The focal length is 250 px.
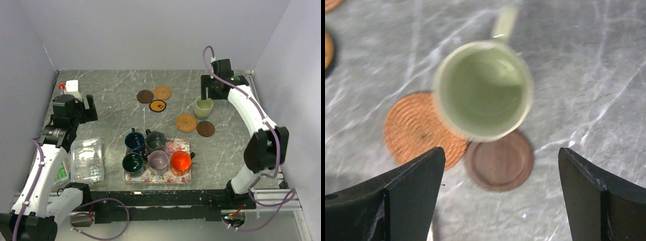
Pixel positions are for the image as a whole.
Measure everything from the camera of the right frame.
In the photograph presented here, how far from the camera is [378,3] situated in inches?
11.74

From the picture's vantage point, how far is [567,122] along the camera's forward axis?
310mm

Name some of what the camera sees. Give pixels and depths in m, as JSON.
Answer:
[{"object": "pale cream-green cup", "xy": [484, 91], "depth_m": 0.307}]

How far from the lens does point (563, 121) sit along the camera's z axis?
310 millimetres

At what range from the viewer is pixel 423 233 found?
0.118 meters

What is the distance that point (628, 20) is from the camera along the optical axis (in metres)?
0.278

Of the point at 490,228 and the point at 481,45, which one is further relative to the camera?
the point at 490,228

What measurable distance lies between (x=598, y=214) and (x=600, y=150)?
0.867 ft

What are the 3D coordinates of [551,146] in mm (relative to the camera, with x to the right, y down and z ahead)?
(87, 34, 318)

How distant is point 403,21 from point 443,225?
274mm

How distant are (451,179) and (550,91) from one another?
0.580 ft

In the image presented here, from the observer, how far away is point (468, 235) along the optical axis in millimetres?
355

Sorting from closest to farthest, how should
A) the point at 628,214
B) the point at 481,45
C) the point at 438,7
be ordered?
the point at 628,214
the point at 481,45
the point at 438,7

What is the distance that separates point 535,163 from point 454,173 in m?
0.110

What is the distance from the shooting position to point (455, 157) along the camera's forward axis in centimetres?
32.6

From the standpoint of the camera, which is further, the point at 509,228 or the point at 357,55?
the point at 509,228

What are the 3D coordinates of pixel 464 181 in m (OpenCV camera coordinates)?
(-0.028, 0.083, 0.338)

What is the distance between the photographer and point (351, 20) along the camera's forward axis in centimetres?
30.5
